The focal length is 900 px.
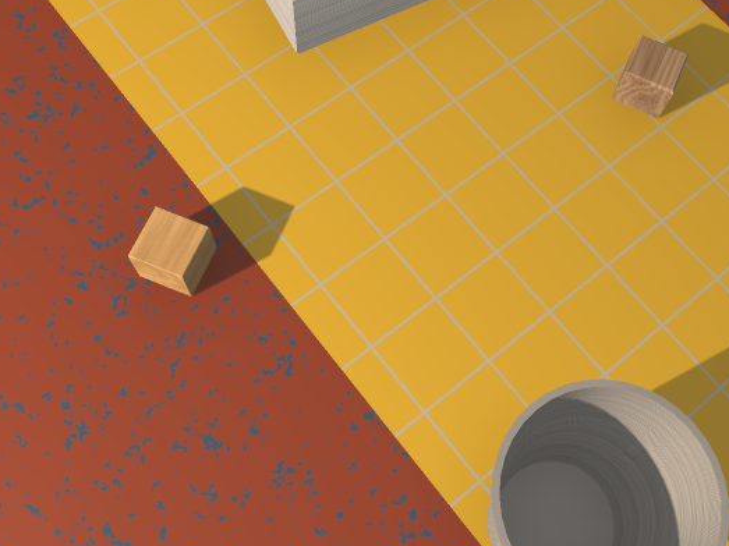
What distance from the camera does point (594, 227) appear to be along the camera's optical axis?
472 mm

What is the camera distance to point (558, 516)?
0.416 metres

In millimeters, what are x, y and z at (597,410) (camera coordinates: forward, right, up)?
(361, 94, -56)

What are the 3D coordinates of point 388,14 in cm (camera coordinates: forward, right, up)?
(51.4, 1.4, 14.9)

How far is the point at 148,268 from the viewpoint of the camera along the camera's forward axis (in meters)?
0.438

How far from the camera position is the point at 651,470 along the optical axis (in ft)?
1.222

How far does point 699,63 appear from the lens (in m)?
0.510

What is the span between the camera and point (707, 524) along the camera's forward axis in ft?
1.089

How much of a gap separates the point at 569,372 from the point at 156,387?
0.201 meters

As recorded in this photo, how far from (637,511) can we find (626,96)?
0.228 meters

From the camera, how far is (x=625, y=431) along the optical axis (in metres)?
0.370

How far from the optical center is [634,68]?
0.474m
